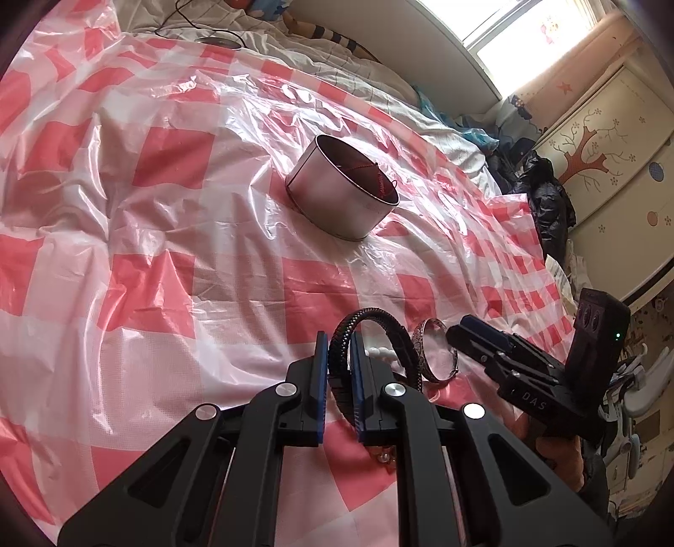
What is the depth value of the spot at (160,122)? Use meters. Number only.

0.146

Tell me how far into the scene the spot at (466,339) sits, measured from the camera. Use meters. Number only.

0.188

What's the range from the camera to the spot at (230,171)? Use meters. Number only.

0.175

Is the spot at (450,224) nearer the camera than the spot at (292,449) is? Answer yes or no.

No

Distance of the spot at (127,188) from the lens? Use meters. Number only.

0.127

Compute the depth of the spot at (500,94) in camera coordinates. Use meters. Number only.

0.929

